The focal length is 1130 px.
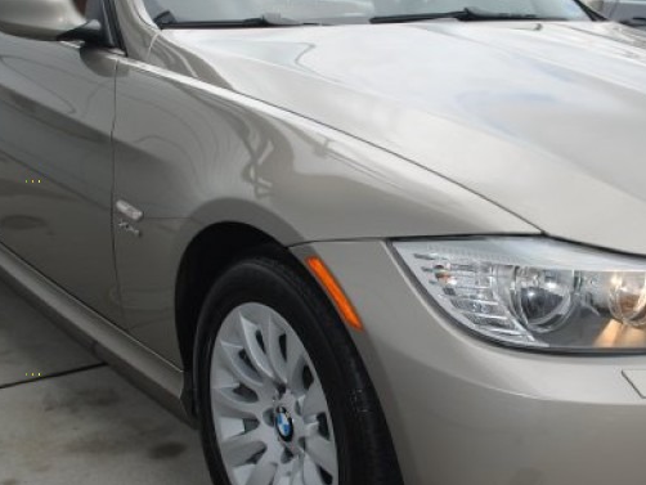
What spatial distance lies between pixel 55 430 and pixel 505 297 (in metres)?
1.90

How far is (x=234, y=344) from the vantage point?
251 centimetres

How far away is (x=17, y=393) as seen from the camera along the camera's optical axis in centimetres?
372

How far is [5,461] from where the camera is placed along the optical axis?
325 cm

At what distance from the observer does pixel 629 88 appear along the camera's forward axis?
2622 millimetres

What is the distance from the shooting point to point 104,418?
3525 mm

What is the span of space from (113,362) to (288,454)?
0.87 m

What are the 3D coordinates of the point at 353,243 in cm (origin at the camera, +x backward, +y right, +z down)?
(-213, 6, 0)

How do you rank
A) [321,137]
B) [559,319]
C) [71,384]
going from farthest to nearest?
[71,384] → [321,137] → [559,319]

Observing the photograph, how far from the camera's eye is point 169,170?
8.77 ft

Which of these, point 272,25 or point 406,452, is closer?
point 406,452

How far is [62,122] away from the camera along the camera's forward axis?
321 centimetres

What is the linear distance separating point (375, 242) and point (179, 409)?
0.97 metres

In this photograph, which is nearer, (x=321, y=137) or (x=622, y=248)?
(x=622, y=248)

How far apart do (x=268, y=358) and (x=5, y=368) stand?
1.81 m

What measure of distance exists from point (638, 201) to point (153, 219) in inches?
47.0

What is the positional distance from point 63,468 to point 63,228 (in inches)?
26.4

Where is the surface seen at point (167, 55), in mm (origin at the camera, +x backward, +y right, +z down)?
(-2849, -384, -465)

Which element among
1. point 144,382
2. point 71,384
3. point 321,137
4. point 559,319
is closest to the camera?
point 559,319

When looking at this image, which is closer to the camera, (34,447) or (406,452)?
(406,452)

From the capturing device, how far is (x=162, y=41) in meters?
2.89

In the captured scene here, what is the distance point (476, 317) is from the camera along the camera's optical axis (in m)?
1.97

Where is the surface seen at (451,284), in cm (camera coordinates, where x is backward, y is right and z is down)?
(-200, 23, 8)
